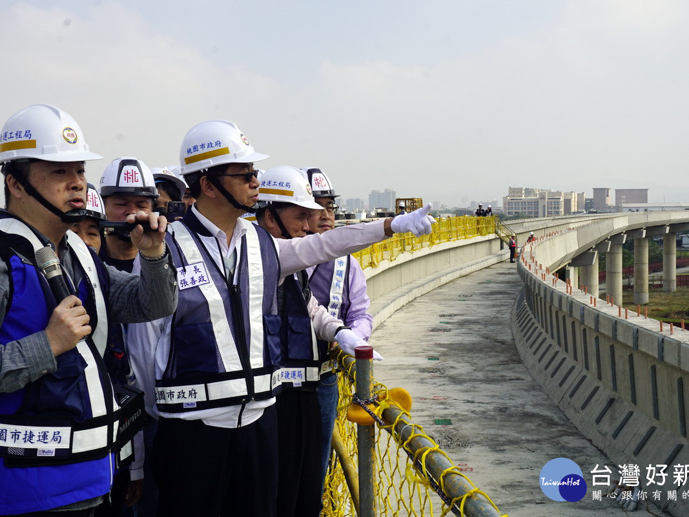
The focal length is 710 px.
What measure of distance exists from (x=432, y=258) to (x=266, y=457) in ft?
72.7

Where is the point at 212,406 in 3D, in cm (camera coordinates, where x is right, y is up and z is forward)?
(-54, -61, 292)

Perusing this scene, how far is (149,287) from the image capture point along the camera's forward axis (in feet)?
8.99

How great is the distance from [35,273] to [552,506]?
4.99 meters

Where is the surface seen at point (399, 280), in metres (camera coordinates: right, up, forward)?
(1.57, -0.64, 20.21)

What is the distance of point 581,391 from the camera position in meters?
8.06

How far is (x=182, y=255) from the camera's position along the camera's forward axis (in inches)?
121

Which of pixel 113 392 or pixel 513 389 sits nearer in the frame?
pixel 113 392

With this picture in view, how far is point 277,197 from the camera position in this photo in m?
4.67

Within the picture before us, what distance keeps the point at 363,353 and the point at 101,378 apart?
1148 millimetres

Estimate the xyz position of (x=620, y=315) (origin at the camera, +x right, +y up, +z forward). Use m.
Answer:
(2.81, -0.58, 7.23)

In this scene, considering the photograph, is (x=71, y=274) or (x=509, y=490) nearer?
(x=71, y=274)

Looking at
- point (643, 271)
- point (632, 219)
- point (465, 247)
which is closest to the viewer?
point (465, 247)

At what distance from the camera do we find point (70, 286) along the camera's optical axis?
8.35 ft

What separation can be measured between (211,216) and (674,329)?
4552mm

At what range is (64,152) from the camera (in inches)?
102

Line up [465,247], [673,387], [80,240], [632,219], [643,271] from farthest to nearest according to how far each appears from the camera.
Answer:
[643,271], [632,219], [465,247], [673,387], [80,240]

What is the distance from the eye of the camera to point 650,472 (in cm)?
581

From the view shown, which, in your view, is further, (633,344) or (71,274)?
(633,344)

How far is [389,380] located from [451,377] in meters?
0.92

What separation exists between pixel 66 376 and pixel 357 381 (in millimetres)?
1297

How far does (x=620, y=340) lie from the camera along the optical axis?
22.2ft

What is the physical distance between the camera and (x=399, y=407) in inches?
116
